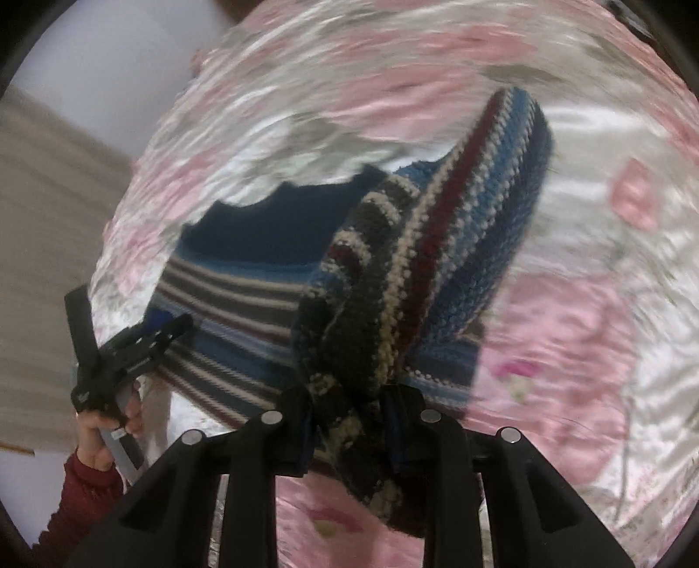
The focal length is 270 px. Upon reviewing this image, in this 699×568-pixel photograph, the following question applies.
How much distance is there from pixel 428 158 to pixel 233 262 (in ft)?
0.800

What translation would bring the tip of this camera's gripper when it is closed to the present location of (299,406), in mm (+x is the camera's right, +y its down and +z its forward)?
(-18, 1, -45)

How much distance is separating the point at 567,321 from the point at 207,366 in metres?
0.344

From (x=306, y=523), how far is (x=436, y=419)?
22.1 cm

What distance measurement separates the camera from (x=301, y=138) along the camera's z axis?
1.112 ft

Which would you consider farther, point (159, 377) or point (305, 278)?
point (159, 377)

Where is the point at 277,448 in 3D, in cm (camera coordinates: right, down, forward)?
(-2.1, 4.4, 6.8)

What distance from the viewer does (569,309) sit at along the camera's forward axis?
149 millimetres

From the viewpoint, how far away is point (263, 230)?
0.972ft

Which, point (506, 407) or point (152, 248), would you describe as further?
point (152, 248)

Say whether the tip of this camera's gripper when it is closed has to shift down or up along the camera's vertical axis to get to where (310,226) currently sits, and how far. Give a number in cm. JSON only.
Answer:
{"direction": "up", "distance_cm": 11.1}

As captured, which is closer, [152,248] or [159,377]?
[159,377]

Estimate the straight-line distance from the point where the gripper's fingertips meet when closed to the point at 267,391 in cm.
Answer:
13.3

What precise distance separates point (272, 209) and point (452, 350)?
0.259m

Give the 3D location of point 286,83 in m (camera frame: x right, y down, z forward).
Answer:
(-0.130, -0.442, 0.414)

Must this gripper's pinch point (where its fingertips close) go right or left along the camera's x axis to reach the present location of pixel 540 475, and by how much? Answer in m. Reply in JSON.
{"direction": "right", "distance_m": 0.049}

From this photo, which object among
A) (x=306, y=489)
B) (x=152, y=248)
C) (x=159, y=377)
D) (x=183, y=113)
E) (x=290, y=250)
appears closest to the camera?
(x=306, y=489)

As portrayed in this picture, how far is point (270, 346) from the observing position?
0.773 feet

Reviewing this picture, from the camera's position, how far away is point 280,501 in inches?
8.11

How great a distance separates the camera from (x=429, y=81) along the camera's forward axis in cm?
27.3

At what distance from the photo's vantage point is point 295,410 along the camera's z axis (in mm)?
82

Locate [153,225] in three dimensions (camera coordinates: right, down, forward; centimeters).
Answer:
(-42.6, -15.6, 45.5)

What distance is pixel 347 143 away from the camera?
0.981ft

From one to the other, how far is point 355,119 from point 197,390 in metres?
0.401

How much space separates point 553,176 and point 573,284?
10.5 cm

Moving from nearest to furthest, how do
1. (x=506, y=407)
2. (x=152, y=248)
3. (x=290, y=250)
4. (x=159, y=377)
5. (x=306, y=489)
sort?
(x=506, y=407) < (x=306, y=489) < (x=290, y=250) < (x=159, y=377) < (x=152, y=248)

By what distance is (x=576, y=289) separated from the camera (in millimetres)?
149
